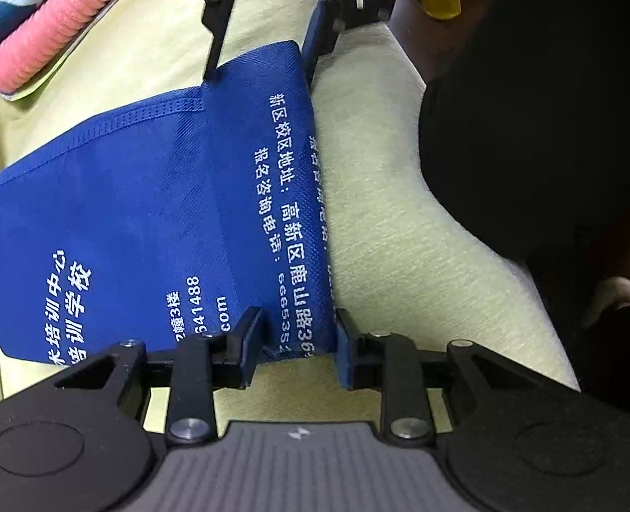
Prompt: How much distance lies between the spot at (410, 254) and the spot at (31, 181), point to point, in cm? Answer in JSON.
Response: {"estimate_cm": 26.2}

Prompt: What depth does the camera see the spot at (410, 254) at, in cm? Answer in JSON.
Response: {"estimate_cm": 16.5}

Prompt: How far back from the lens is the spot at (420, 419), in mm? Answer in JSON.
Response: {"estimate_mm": 66}

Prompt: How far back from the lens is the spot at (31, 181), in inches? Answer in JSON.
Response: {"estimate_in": 8.5}

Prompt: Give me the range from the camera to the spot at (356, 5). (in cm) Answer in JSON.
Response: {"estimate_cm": 17.9}

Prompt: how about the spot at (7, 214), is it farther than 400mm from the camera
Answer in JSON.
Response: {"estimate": false}

